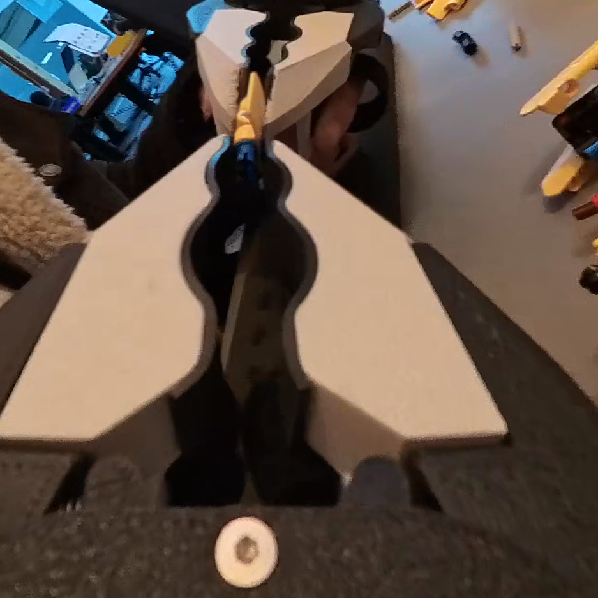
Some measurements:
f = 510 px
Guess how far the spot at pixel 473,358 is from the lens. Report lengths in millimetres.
79 millimetres
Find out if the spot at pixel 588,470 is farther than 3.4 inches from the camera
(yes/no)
No
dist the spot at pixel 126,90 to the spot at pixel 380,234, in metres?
3.90 metres
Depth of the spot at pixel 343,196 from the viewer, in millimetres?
107 millimetres
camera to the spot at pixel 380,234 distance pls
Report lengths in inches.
4 inches
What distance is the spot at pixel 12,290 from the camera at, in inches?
12 inches
